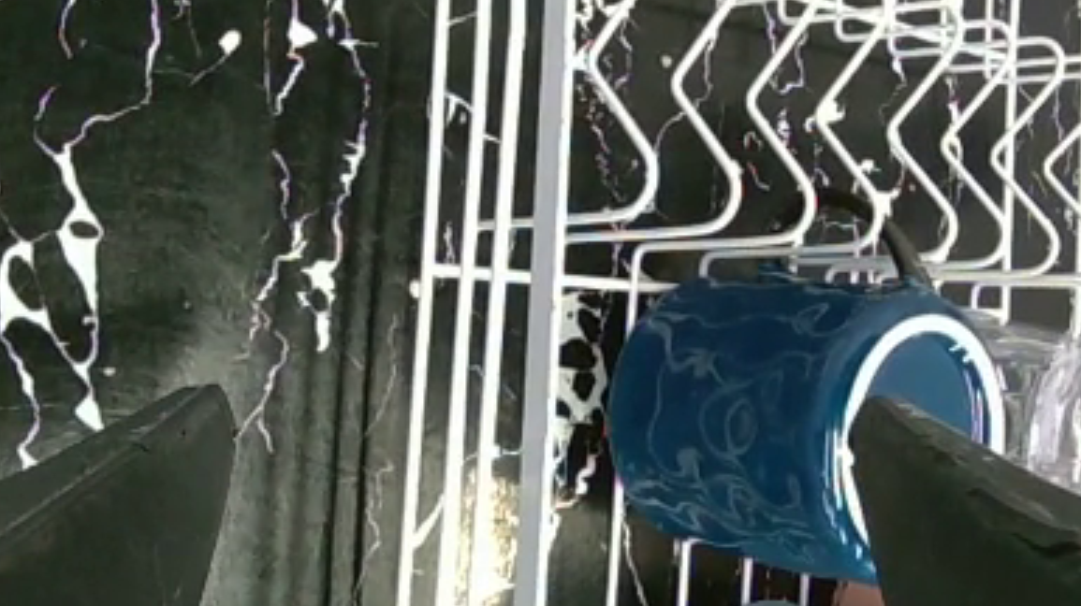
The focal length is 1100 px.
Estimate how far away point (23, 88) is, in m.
0.276
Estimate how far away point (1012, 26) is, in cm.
49.5
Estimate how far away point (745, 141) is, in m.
0.409
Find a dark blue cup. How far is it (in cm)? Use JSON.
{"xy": [745, 377], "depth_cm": 30.6}
